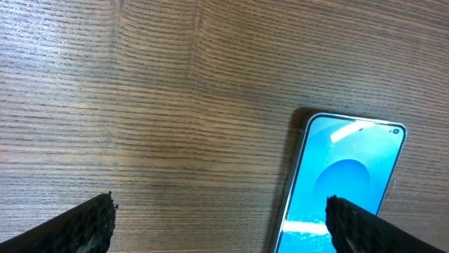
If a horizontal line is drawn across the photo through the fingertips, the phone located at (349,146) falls above it.
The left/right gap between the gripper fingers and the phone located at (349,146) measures 8 centimetres right.
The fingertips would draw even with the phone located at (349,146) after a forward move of 5 centimetres.
